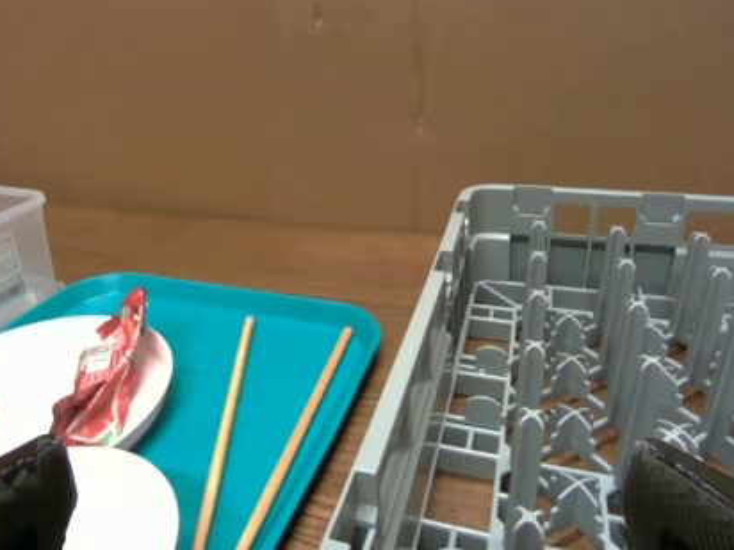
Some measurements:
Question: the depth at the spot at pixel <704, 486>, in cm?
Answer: It's roughly 7.8 cm from the lens.

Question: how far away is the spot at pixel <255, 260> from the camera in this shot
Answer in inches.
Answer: Around 23.4 in.

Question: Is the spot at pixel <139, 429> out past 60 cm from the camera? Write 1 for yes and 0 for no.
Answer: 0

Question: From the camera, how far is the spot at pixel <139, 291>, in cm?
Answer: About 42.5 cm.

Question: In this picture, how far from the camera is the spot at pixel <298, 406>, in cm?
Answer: I'd estimate 38.4 cm.

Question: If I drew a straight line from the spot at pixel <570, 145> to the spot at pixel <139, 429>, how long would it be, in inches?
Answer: I get 17.4 in.

